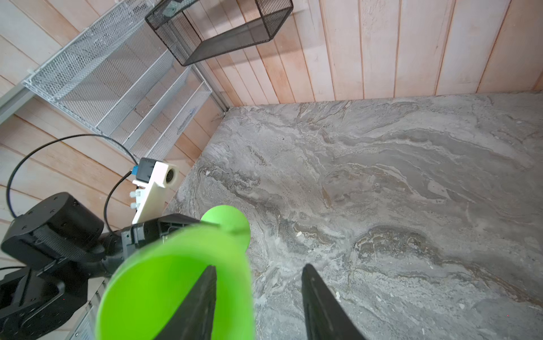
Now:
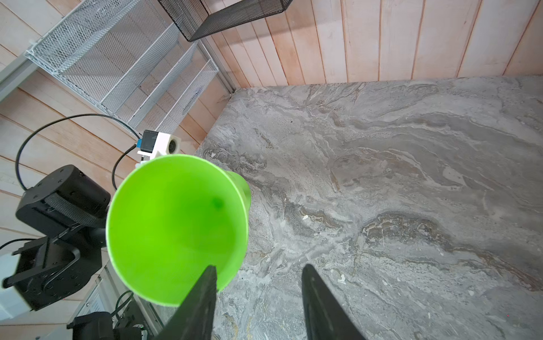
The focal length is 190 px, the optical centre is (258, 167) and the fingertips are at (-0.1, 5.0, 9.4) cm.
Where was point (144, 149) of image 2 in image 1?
[140, 178]
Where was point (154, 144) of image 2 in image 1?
[150, 174]
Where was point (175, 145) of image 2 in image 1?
[172, 174]
